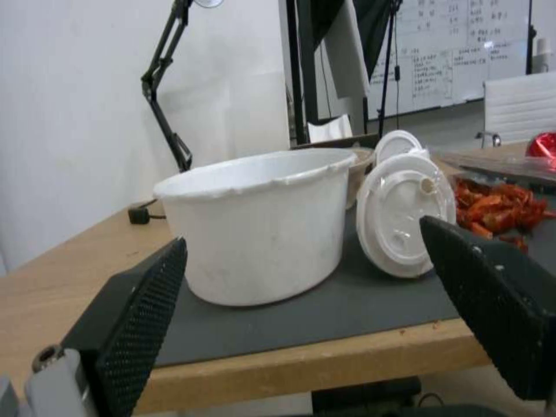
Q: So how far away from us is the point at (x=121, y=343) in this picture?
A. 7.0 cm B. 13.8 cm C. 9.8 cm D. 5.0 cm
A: A
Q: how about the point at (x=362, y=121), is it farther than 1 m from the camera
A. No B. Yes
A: B
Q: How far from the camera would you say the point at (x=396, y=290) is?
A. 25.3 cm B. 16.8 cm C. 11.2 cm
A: A
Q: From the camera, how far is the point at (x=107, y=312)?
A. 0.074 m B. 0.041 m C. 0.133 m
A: A
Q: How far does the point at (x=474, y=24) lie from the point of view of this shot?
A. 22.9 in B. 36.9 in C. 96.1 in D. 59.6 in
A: C
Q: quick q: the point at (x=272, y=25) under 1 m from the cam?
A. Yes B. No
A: A
